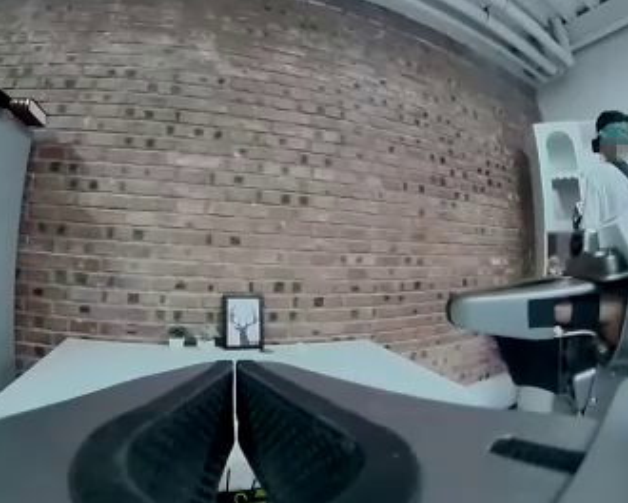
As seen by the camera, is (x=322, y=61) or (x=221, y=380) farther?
(x=322, y=61)

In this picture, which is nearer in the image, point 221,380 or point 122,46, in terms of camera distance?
point 221,380

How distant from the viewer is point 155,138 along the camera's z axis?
2.985 ft

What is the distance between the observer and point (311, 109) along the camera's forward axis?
1.204 m

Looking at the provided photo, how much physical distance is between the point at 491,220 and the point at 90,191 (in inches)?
84.50

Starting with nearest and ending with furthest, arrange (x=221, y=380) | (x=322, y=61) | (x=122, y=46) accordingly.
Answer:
1. (x=221, y=380)
2. (x=122, y=46)
3. (x=322, y=61)

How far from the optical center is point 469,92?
1.729 m

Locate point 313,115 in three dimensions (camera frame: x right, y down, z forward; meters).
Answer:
(0.015, -0.600, 1.207)

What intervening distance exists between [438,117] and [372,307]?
3.714 ft

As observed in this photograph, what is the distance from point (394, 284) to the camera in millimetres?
1406

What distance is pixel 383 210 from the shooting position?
4.498ft

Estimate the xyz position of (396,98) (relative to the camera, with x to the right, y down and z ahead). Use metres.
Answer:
(0.469, -0.791, 1.430)

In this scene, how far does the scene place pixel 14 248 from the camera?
625 mm

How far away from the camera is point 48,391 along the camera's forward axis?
45.8 cm

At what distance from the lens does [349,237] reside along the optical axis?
128.6cm

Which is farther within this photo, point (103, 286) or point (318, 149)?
point (318, 149)

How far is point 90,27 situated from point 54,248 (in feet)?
3.173

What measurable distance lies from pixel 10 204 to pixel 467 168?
219.0 centimetres

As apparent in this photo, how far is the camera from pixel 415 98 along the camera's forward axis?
149.5cm

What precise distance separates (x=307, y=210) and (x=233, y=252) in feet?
1.168

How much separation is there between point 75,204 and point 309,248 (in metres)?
0.933

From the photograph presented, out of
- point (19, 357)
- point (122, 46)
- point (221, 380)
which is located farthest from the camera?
point (122, 46)

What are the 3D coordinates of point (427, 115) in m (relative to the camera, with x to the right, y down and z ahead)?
(0.661, -0.737, 1.527)
